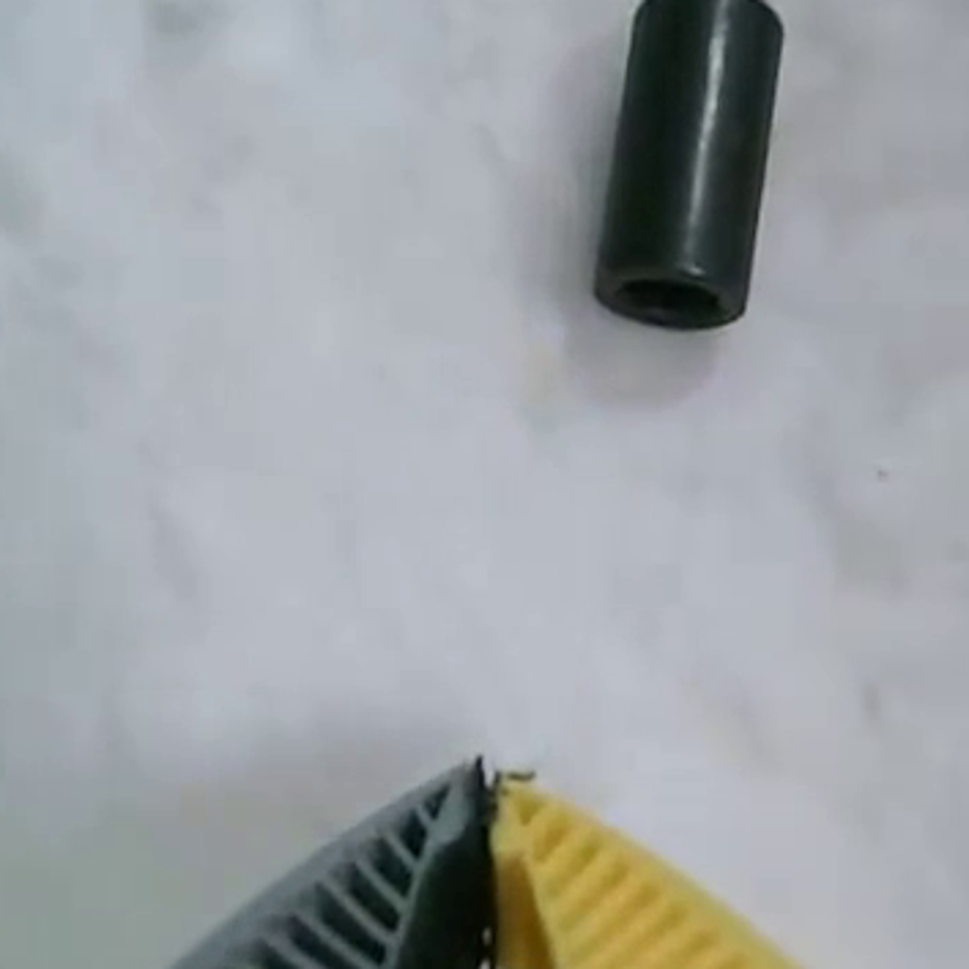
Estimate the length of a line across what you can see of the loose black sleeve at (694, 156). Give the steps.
Actual span ≈ 1.7 cm
Endpoints: (615, 145), (764, 166)
Span in the image = √((764 - 615)² + (166 - 145)²) = 150 px
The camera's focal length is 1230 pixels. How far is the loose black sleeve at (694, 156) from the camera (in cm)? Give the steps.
Depth = focal length · actual span / span in the image = 1230 · 1.7 / 150 = 13.9 cm
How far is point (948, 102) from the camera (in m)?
0.147
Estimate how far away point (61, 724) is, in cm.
15.0
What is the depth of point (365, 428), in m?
0.151
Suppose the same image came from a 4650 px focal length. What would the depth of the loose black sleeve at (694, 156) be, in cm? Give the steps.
Depth = focal length · actual span / span in the image = 4650 · 1.7 / 150 = 52.7 cm
